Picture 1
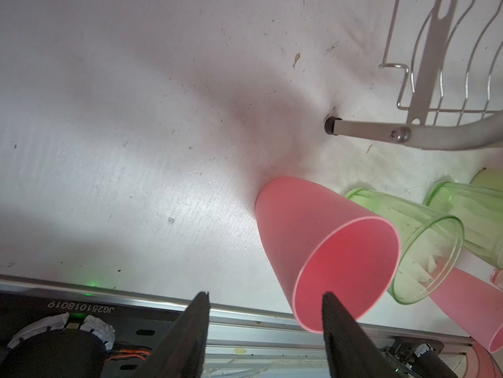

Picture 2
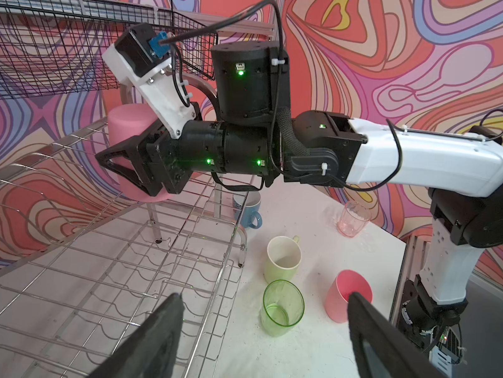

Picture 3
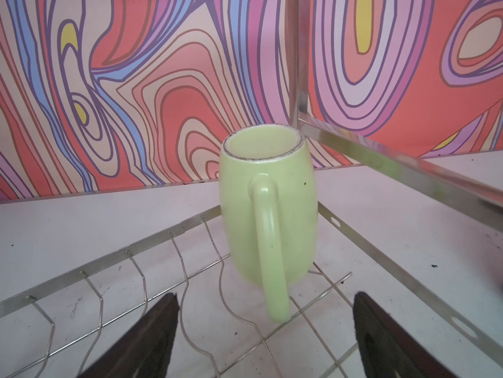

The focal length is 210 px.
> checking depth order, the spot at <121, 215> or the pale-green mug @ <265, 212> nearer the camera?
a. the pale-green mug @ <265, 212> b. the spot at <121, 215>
a
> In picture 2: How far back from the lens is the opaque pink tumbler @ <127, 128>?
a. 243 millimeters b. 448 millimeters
a
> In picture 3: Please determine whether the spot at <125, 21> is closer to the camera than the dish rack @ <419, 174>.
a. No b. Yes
a
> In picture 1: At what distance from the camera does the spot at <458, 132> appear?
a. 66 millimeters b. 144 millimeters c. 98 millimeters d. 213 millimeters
c
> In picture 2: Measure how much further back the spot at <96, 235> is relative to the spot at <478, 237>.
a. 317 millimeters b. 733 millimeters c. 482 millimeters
a
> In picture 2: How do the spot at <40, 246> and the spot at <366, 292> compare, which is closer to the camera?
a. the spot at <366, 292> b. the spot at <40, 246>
a
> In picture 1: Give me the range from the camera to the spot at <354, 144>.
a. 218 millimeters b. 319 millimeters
a
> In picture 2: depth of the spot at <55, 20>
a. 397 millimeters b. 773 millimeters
a
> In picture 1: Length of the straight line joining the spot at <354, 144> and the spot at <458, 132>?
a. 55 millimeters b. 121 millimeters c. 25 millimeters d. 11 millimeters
b
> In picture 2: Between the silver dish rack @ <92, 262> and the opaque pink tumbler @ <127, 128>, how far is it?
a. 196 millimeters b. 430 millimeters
b
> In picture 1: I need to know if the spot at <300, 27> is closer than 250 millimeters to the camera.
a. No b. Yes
b
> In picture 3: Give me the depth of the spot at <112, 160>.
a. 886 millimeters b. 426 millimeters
b
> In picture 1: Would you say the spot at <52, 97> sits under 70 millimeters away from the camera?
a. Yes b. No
b
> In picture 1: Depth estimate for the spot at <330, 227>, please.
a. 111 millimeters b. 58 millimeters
a
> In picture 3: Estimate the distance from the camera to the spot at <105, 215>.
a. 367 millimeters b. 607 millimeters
a
